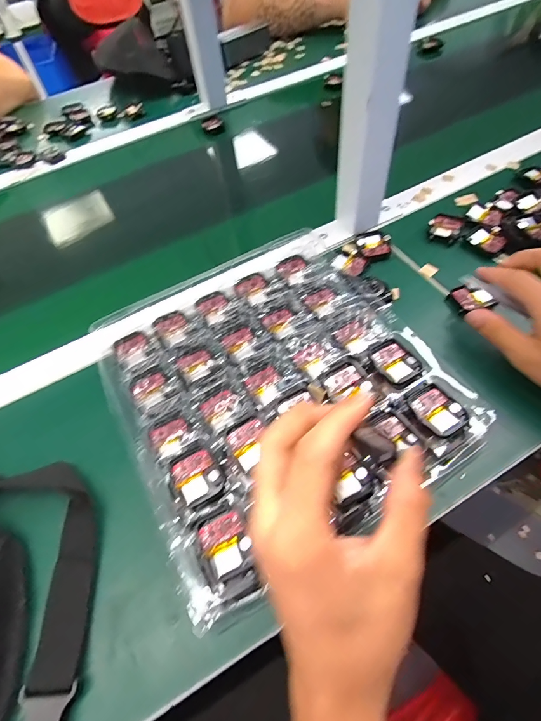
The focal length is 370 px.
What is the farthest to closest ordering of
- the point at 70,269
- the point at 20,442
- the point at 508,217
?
the point at 70,269 → the point at 508,217 → the point at 20,442

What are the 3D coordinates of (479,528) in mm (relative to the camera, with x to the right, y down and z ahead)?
(543, 436, 959)

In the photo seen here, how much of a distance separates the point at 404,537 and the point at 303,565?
5.2 centimetres

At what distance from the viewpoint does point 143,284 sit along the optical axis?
1074 mm

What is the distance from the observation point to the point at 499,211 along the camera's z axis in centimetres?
47.0

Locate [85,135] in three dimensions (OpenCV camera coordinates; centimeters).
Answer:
(-35.4, -43.1, 70.7)

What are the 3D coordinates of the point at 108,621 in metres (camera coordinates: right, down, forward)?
(-0.121, 0.194, 0.275)

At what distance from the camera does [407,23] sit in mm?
302

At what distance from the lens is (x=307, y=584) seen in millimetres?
166

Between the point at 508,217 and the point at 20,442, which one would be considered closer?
the point at 20,442

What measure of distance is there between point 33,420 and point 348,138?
442 millimetres

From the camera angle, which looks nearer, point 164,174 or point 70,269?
point 164,174

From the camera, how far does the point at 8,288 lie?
98.6 cm

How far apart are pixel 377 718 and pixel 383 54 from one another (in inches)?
17.38

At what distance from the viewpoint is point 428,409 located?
30.5cm

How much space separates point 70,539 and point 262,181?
870 mm

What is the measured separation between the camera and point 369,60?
31.8 centimetres

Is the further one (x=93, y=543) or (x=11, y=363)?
(x=11, y=363)

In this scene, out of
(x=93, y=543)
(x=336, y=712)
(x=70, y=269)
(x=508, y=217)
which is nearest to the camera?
(x=336, y=712)

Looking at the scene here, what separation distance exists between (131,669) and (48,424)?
238mm

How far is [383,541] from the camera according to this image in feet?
0.586

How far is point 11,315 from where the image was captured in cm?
101.6

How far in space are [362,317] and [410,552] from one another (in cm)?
23.4
